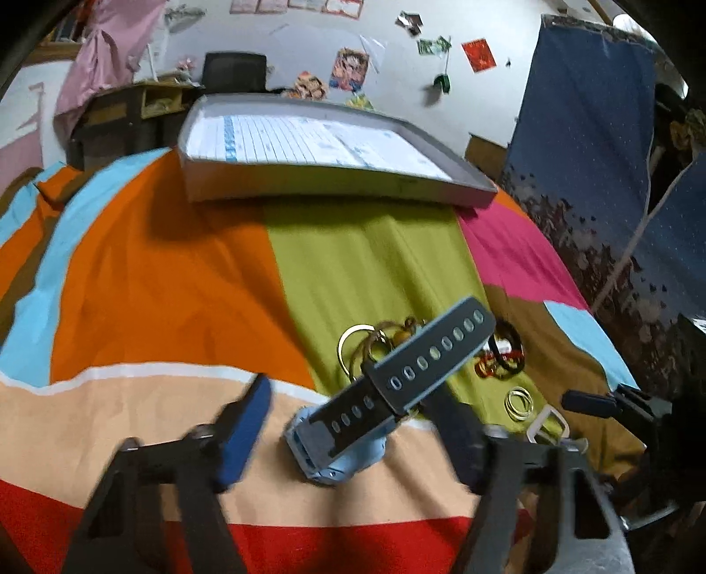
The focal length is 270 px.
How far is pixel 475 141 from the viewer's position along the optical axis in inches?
52.04

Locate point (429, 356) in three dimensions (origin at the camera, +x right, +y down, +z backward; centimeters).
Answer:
(2.8, 1.7, -9.0)

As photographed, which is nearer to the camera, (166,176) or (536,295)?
(166,176)

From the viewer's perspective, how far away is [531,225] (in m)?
0.38

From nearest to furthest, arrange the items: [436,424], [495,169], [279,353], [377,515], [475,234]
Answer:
[436,424]
[377,515]
[279,353]
[475,234]
[495,169]

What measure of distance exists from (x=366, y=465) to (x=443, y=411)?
0.206 feet

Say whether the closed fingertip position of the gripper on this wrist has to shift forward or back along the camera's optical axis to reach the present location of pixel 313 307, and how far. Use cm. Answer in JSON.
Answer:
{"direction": "forward", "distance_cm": 5.0}

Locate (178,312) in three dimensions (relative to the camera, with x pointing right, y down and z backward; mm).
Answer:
(-106, 3, -144)

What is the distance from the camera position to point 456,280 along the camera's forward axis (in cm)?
24.6

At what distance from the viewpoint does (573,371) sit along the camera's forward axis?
0.709 ft

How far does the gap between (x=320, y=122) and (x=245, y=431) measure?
0.38 m

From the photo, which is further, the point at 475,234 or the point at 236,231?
the point at 475,234

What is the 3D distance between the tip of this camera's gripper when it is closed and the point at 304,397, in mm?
30

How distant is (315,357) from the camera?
16.3cm

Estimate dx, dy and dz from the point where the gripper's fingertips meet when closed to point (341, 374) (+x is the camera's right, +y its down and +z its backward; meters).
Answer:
(-0.004, 0.006, -0.031)

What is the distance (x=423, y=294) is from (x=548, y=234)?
3.329ft

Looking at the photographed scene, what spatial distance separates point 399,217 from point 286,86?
196.5 centimetres

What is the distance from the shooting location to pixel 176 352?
0.13m

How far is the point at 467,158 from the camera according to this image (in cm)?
140.5

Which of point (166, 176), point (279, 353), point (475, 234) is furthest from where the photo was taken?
point (475, 234)

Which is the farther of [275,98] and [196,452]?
[275,98]

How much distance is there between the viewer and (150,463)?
53 millimetres

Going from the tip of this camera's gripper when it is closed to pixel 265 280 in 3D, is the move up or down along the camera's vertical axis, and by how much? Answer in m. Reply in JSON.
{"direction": "up", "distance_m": 0.053}

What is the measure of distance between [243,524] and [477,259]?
0.996ft

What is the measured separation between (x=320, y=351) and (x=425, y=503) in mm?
110

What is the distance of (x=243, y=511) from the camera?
0.282 feet

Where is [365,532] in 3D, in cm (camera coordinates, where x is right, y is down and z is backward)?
(0.8, 10.7, -9.6)
